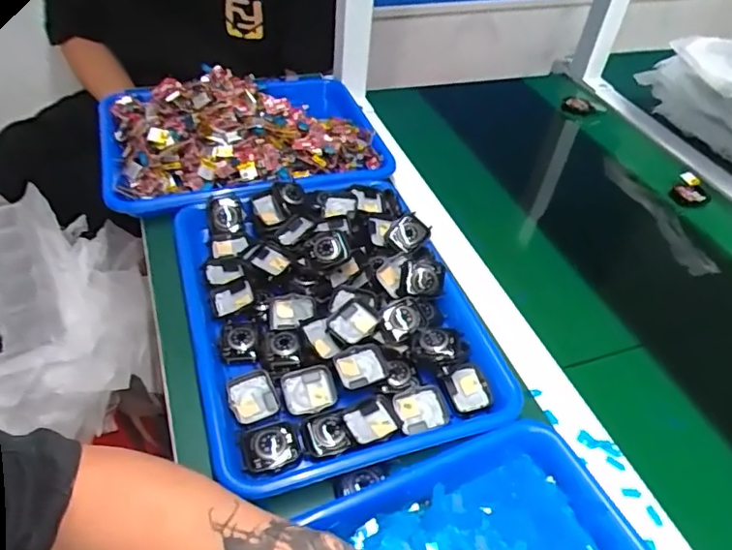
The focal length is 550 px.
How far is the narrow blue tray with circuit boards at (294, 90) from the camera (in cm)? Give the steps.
Edge pixels: (101, 184), (384, 142)
Physical size ≈ 36.5 cm
Size in the image = √((384 − 101)² + (184 − 142)²) = 286 px
Depth = focal length × physical size / size in the image = 550 × 36.5 / 286 = 70.2 cm
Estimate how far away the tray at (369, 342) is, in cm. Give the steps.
Edge pixels: (213, 473), (518, 382)
Physical size ≈ 30.3 cm
Size in the image = √((518 − 213)² + (473 − 382)²) = 318 px
Depth = focal length × physical size / size in the image = 550 × 30.3 / 318 = 52.4 cm
